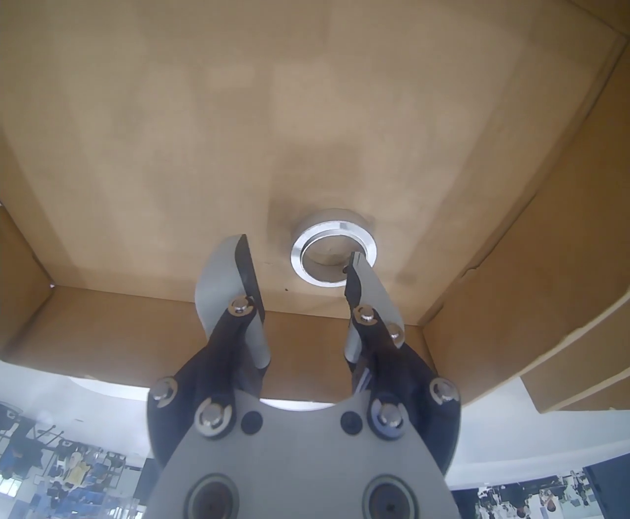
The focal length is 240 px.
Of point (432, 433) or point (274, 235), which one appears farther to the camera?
point (274, 235)

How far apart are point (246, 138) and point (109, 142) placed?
68 mm

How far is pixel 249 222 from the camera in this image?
13.7 cm

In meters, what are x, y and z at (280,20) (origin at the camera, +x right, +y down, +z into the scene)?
(-0.009, -0.087, 0.081)

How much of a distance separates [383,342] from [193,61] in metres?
0.131

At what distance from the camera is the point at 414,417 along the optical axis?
0.065m

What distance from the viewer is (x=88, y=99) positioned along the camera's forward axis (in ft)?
0.313

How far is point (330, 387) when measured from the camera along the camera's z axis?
0.160 m

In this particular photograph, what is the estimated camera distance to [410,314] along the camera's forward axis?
18.7 cm

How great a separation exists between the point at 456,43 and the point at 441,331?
6.69 inches

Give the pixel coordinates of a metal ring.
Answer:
(333,229)

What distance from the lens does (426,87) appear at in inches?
3.64

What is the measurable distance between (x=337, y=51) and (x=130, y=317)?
0.207 m

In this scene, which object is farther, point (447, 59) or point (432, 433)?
point (447, 59)

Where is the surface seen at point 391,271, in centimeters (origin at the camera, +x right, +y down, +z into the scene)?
(5.8, 0.8, 15.8)

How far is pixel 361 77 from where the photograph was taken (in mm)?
92

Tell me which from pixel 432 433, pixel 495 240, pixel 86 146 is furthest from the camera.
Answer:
pixel 495 240

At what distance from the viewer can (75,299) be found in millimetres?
171
